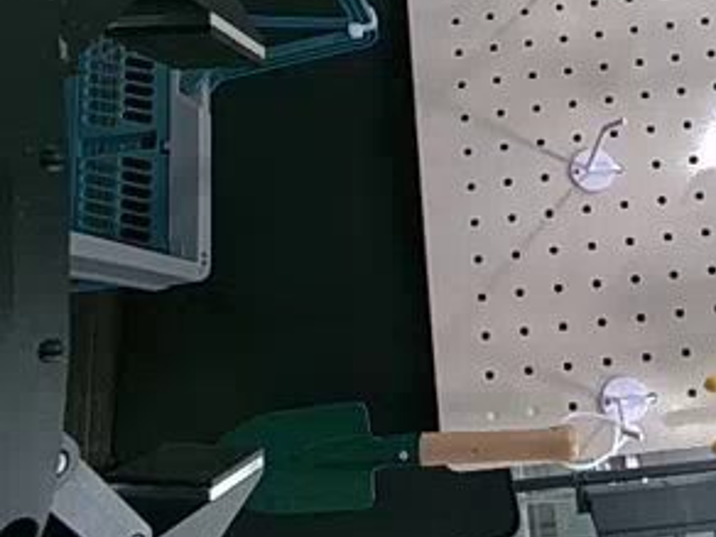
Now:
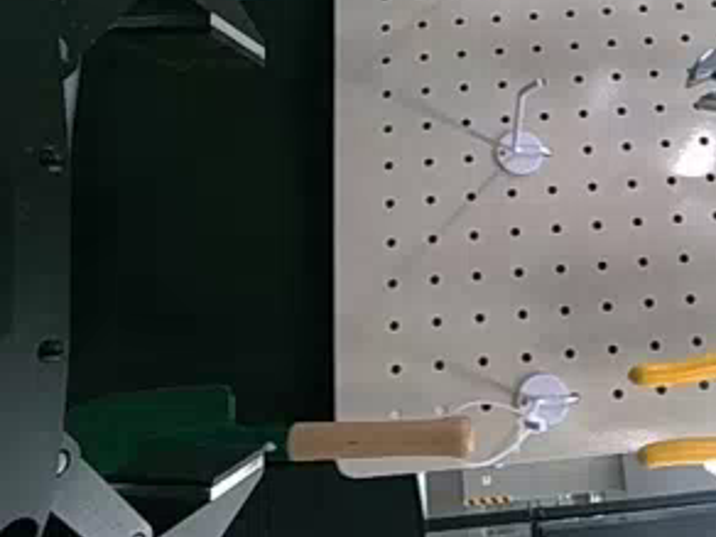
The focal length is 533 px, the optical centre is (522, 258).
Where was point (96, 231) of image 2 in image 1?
[212, 256]
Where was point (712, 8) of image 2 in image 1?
out of view
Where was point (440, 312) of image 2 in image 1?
[526, 322]
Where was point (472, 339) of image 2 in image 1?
[557, 346]
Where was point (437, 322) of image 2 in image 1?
[525, 331]
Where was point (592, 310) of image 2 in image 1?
[665, 316]
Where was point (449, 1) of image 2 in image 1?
[518, 23]
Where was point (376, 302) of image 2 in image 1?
[468, 315]
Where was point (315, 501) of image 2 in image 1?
[423, 490]
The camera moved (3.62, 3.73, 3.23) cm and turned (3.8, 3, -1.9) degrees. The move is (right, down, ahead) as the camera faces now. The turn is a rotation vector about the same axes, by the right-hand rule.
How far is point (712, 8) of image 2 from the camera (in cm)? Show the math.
In image 1: out of view, so can't triangulate
Estimated depth: about 41.7 cm
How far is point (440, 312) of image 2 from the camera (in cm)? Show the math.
In image 1: (526, 322)
Lens distortion: small
With the camera's turn undone = (526, 322) rotated by (-3.8, -3, 1.9) degrees = (495, 358)
Disparity in x = 495 - 440 = 55 px
Pixels from centre = 495 - 522 = -27 px
Depth = (focal length * move right - pixels from centre * move ahead) / disparity = (533 * 3.62 - (-27) * 3.23) / 55 = (1929.46 - (-87.21)) / 55 = 2016.67 / 55 = 36.7 cm
